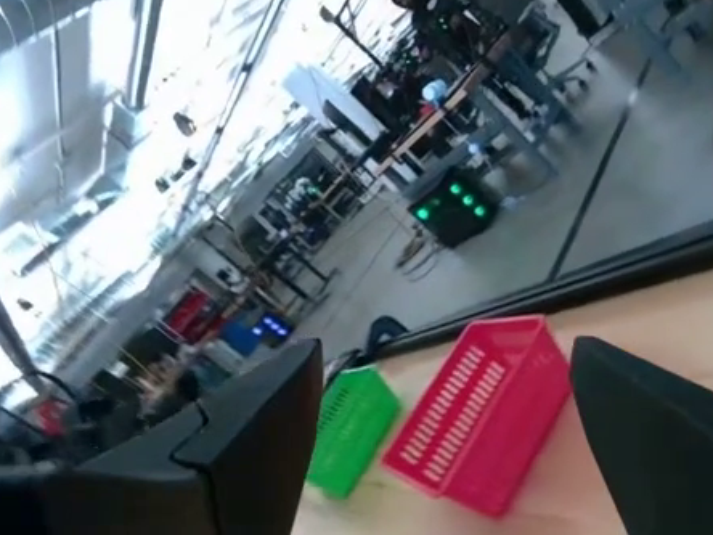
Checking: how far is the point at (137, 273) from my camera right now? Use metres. Approx. 4.814 metres
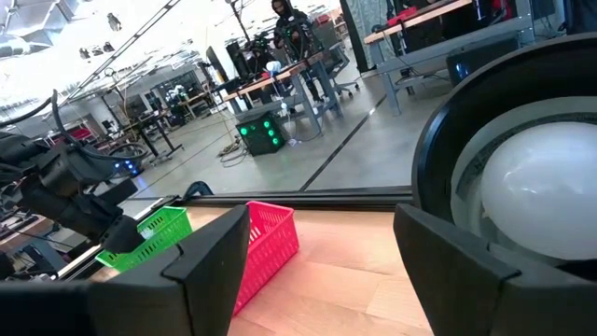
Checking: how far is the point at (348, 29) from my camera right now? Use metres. Approx. 5.067 metres
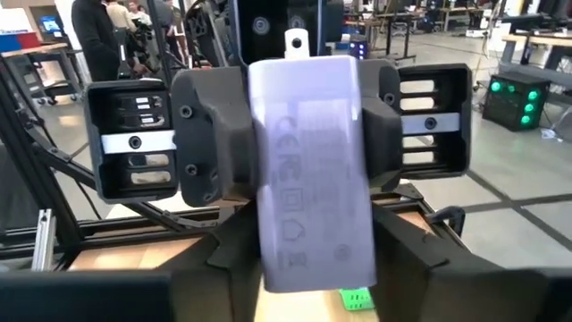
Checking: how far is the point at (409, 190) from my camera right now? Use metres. Approx. 0.651 metres
